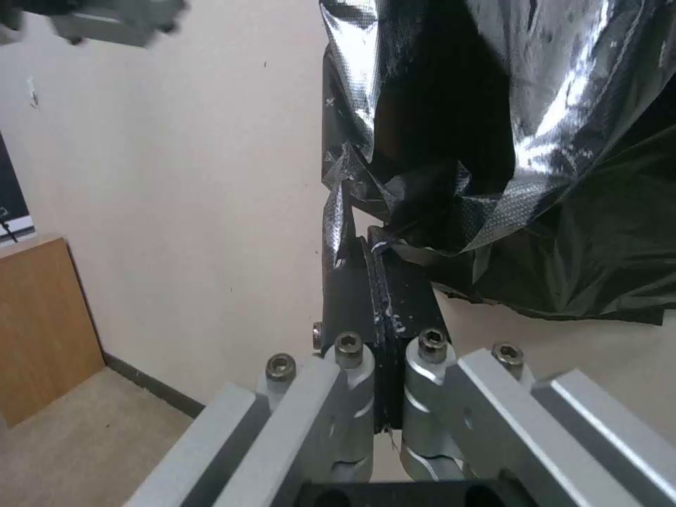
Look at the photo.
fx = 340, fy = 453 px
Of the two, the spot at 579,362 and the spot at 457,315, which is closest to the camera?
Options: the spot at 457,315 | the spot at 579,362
the spot at 579,362
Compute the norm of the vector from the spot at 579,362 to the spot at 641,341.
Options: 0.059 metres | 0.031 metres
0.059 metres
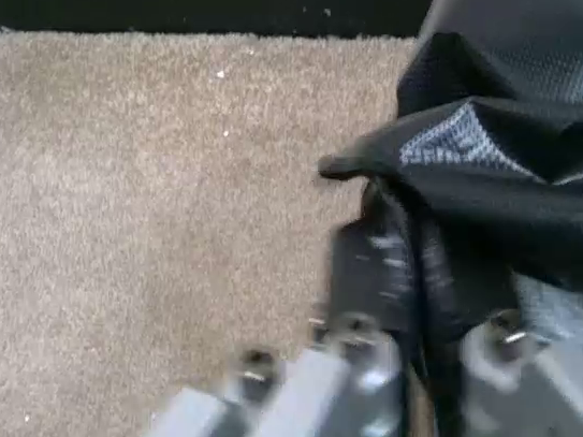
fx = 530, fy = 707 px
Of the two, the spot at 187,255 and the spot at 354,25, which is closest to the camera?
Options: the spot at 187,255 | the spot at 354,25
the spot at 187,255
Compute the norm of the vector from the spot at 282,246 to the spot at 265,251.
0.014 metres
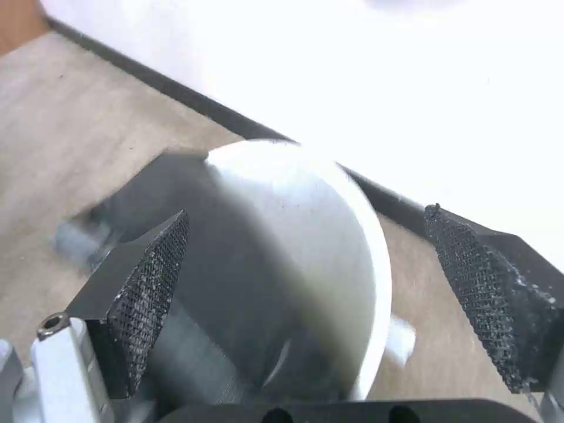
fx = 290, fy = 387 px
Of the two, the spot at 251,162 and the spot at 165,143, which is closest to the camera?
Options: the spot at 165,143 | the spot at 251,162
the spot at 251,162
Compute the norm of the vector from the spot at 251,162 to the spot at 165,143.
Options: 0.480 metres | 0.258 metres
0.480 metres
